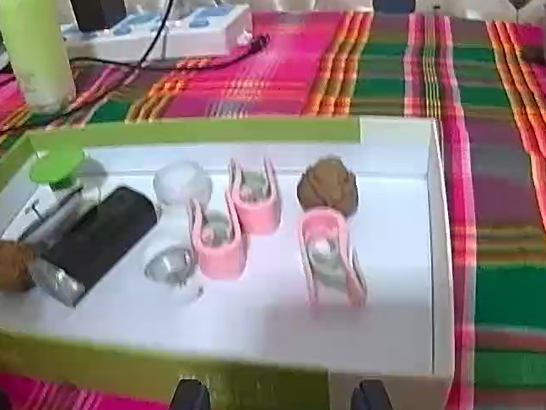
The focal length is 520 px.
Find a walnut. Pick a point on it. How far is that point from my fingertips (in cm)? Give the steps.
Where the fingertips would meet: pixel (279, 408), depth ≈ 12.9 cm
Walnut: pixel (327, 184), depth ≈ 23.1 cm
Forward = object depth - fingertip depth = 23.1 - 12.9 = 10.2 cm
Right of the fingertips ≈ 2.3 cm
Down from the fingertips ≈ -7.3 cm
Distance = sqrt(forward^2 + right^2 + down^2) = sqrt(10.2^2 + 2.3^2 + (-7.3)^2) = 12.8 cm
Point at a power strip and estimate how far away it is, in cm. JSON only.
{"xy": [210, 31], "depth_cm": 41.3}
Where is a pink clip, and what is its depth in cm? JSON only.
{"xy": [262, 215], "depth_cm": 23.7}
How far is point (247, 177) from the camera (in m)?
0.255
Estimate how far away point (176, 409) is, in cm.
10.5
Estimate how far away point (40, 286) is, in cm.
23.3
